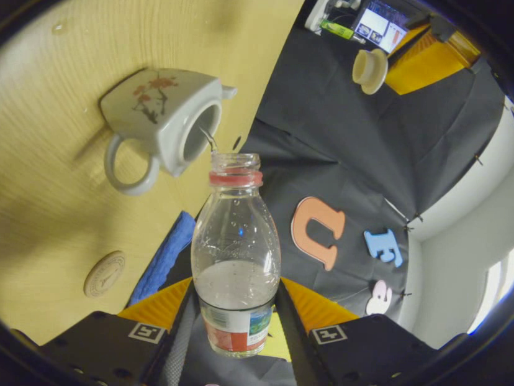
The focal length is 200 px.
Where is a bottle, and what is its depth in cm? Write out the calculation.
Position in the image: (234, 242)
Opposite edges: (191, 255), (280, 255)
Size in the image = 280 - 191 = 89 px
True size ≈ 5.3 cm
Distance from the camera = focal length × true size / size in the image = 200 × 5.3 / 89 = 11.9 cm
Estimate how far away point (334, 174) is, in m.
0.90
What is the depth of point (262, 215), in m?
0.12
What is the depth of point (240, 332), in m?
0.12
